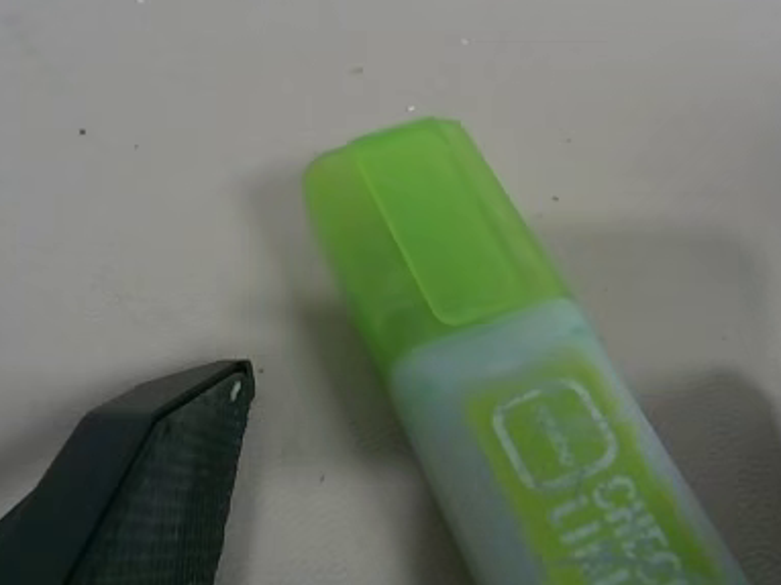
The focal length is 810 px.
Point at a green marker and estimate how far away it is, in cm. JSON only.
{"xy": [549, 551], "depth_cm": 7.7}
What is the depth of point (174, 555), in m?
0.075
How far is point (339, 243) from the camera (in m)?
0.099
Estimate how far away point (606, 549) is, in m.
0.077
